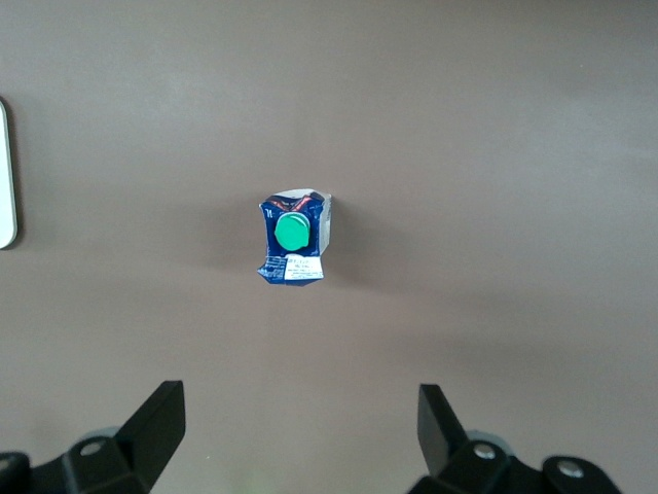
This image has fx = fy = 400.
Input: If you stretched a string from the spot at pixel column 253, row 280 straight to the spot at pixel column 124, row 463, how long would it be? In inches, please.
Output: 18.6 in.
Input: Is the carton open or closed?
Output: The carton is closed, with its cap on.
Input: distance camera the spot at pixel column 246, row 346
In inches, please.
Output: 23.5 in.
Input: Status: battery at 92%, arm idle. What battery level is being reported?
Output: The battery is at 92%.
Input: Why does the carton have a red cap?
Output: The cap is actually green.
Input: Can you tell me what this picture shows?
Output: A small blue and white carton with a green cap sits on a plain greyish surface, with two black gripper fingers at the bottom and the edge of a white object at the left.
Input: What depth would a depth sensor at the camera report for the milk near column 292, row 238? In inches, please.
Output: 14.2 in.
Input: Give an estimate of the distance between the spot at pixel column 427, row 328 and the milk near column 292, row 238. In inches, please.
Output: 12.1 in.
